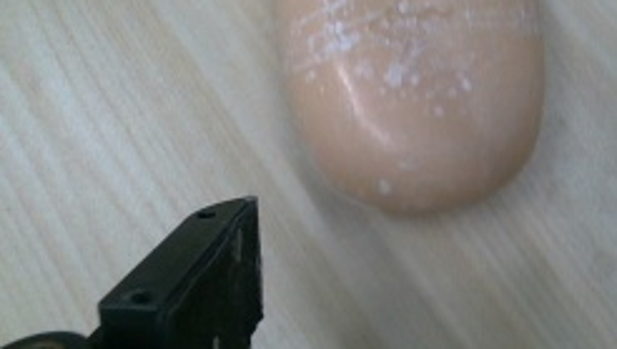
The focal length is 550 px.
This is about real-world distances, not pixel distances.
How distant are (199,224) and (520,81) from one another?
0.223ft

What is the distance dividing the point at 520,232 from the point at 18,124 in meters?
0.129

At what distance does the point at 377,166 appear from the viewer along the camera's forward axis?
11.0 centimetres

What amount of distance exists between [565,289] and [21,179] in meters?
0.137

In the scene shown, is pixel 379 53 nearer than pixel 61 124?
Yes

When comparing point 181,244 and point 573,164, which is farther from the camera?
point 573,164

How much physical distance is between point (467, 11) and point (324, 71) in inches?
1.23

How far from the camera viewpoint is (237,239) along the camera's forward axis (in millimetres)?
86

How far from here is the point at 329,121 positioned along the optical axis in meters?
0.113

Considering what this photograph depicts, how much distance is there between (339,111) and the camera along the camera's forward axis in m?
0.111

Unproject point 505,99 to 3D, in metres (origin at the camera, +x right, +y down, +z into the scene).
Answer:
(0.040, -0.015, 0.106)

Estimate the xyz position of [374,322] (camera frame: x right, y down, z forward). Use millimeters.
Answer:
(16, 36, 129)

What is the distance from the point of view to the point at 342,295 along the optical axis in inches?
5.17

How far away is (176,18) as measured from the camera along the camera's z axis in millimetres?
148

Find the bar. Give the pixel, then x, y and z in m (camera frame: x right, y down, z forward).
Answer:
(407, 41), at (0.020, -0.026, 0.108)

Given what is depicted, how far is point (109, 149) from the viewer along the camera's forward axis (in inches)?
5.75

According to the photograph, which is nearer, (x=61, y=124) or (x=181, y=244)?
(x=181, y=244)

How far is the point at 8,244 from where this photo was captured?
0.147 meters
